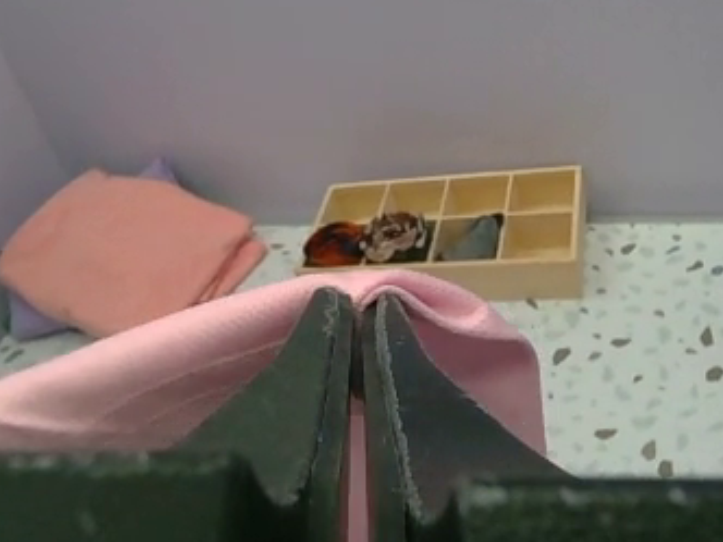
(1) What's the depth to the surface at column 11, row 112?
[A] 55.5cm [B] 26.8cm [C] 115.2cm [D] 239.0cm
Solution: C
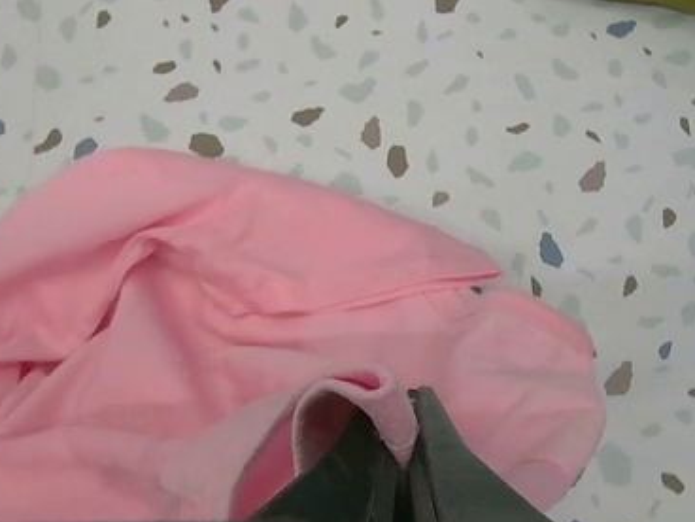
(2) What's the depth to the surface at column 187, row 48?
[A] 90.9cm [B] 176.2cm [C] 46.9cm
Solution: C
